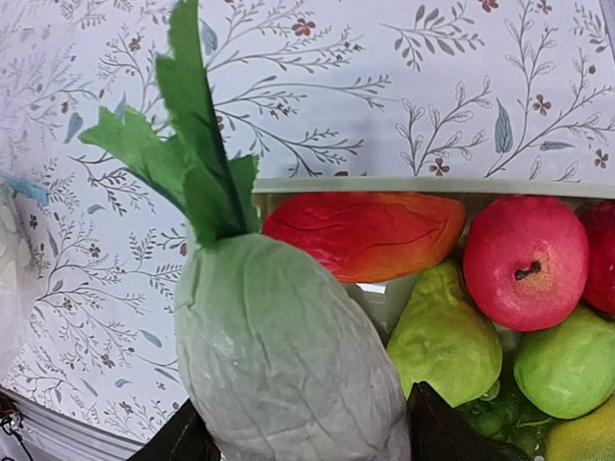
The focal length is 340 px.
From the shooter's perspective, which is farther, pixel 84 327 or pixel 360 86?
pixel 84 327

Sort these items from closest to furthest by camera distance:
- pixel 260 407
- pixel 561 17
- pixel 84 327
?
pixel 260 407 < pixel 561 17 < pixel 84 327

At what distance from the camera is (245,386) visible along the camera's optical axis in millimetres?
65

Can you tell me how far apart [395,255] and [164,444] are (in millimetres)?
135

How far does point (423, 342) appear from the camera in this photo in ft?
0.531

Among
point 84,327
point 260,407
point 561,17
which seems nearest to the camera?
point 260,407

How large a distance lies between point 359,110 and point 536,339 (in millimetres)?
181

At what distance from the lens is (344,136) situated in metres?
0.204

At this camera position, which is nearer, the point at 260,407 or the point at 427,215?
the point at 260,407

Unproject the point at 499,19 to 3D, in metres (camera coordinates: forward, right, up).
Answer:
(0.166, 0.127, 0.140)

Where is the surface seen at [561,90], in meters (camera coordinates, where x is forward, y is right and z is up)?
(0.168, 0.172, 0.094)

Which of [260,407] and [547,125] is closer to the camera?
[260,407]

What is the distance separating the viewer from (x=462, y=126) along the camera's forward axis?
0.618 feet

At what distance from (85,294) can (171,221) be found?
5.50 inches

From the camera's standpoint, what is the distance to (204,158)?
0.257ft

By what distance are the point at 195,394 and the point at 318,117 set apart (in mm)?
178

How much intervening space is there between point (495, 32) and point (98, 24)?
12.50 inches

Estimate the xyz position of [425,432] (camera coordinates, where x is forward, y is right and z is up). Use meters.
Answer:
(0.064, 0.027, -0.046)

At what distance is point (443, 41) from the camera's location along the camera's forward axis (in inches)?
7.03

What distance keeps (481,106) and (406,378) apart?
6.65 inches

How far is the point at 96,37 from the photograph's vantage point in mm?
221

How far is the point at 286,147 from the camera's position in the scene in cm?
21.2

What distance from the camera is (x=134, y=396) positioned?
0.967 feet
